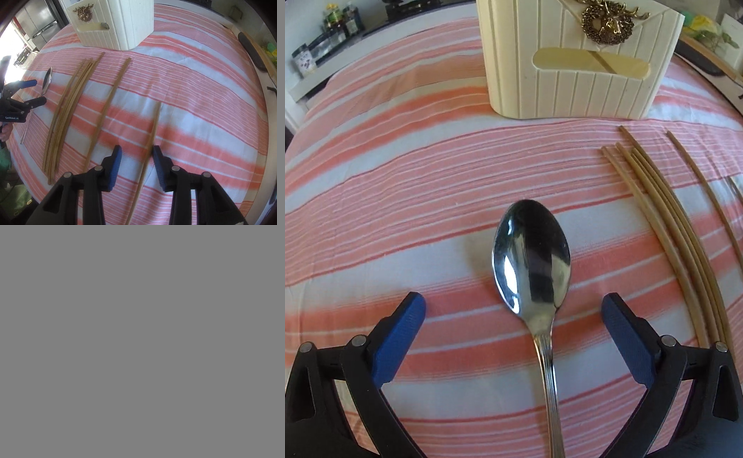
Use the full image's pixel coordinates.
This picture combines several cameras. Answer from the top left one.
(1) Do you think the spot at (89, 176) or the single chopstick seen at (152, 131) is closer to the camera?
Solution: spot at (89, 176)
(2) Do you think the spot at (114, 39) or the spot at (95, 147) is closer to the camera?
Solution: spot at (95, 147)
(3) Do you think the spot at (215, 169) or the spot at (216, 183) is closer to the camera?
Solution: spot at (216, 183)
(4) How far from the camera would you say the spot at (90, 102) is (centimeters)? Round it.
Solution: 15
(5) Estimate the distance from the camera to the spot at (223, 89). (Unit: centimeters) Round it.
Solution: 13
